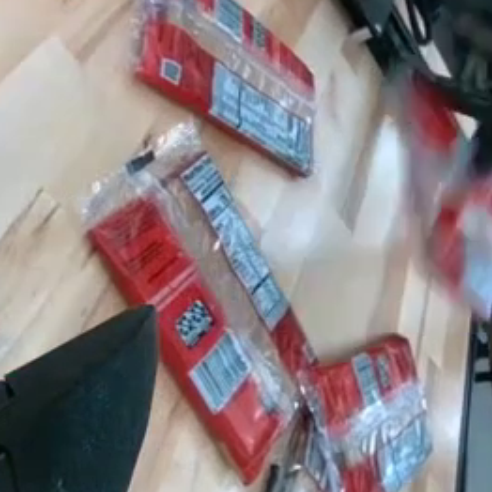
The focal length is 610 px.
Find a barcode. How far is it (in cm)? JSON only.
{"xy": [220, 370], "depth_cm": 33.2}
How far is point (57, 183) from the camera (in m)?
0.295
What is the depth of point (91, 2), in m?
0.347
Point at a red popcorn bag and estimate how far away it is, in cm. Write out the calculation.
Position in the image: (171, 239)
Edge pixels: (130, 164), (282, 430)
Size in the image = sqrt((282 - 130)^2 + (430 - 164)^2) = 306 px
True size ≈ 17.8 cm
Distance from the camera = focal length * true size / size in the image = 610 * 17.8 / 306 = 35.5 cm
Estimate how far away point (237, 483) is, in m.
0.341
